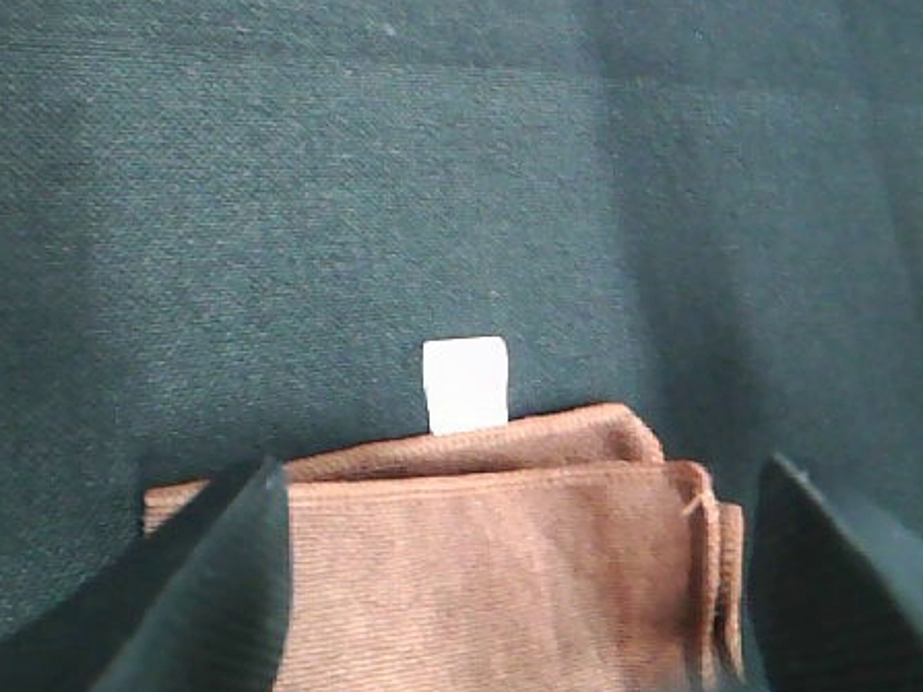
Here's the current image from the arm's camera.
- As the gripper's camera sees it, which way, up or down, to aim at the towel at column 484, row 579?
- In the picture, down.
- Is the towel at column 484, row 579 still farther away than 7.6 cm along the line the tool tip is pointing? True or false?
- True.
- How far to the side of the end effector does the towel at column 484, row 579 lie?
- Something like 0.8 cm left.
